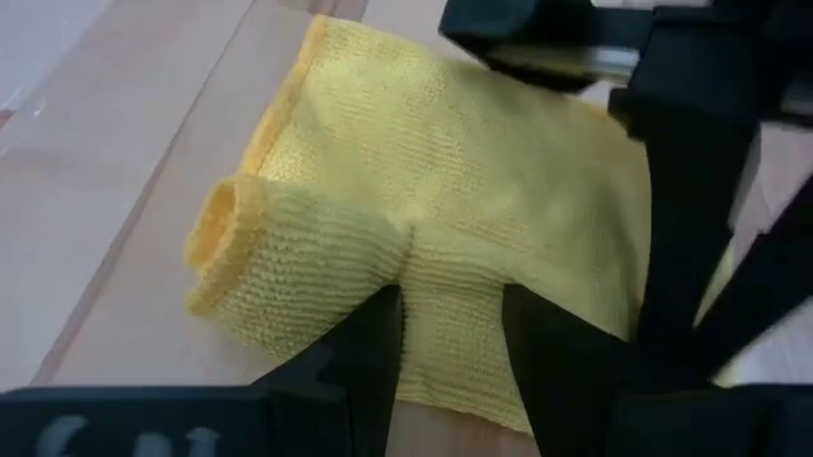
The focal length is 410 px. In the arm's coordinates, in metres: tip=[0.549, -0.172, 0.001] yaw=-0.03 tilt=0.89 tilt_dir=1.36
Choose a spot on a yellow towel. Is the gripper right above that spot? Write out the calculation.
Yellow towel: at (449, 273)
Spot straight below the gripper: (448, 304)
Gap right in the image ≈ -0.002 m
Gap up in the image ≈ 0.005 m
Image right, in the arm's axes = (cos(yaw), sin(yaw)) = (cos(-0.03), sin(-0.03)) = (1.000, -0.030)
Image up, in the arm's axes = (-sin(yaw), cos(yaw)) = (0.030, 1.000)
Move = gap right · image right + gap up · image up = -0.002 · (1.000, -0.030) + 0.005 · (0.030, 1.000) = (-0.002, 0.005) m
Goal = tip + move = (0.549, -0.172) + (-0.002, 0.005) = (0.547, -0.167) m
Distance to move = √((-0.002)² + 0.005²) = 0.005 m
Lined up (within 0.02 m)? 0.005 < 0.02, so yes
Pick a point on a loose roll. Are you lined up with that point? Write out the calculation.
Loose roll: at (254, 249)
Spot straight below the gripper: (448, 304)
Gap right in the image ≈ -0.048 m
Gap up in the image ≈ 0.003 m
Image right, in the arm's axes = (cos(yaw), sin(yaw)) = (cos(-0.03), sin(-0.03)) = (1.000, -0.030)
Image up, in the arm's axes = (-sin(yaw), cos(yaw)) = (0.030, 1.000)
Move = gap right · image right + gap up · image up = -0.048 · (1.000, -0.030) + 0.003 · (0.030, 1.000) = (-0.048, 0.004) m
Goal = tip + move = (0.549, -0.172) + (-0.048, 0.004) = (0.501, -0.168) m
Distance to move = √((-0.048)² + 0.004²) = 0.048 m
Lined up (within 0.02 m)? 0.048 ≥ 0.02, so no
